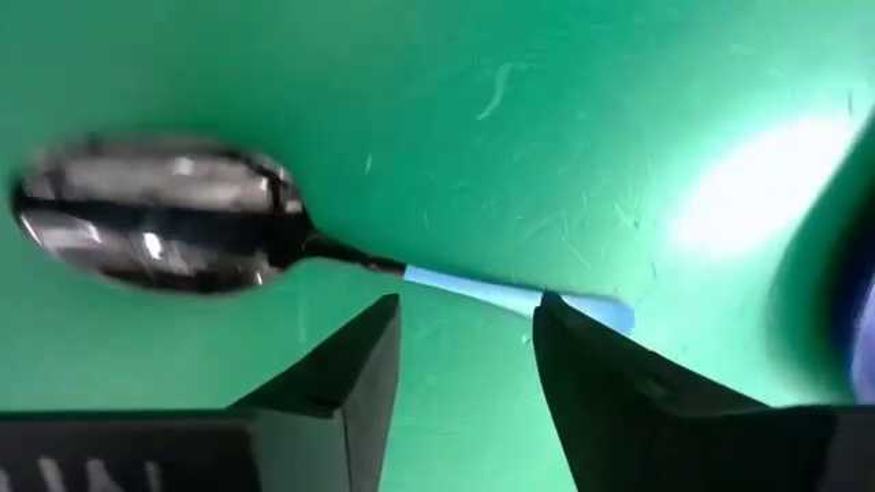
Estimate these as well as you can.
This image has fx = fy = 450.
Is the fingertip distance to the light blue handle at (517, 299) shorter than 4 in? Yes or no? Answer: yes
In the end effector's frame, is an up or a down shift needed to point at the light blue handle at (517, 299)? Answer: down
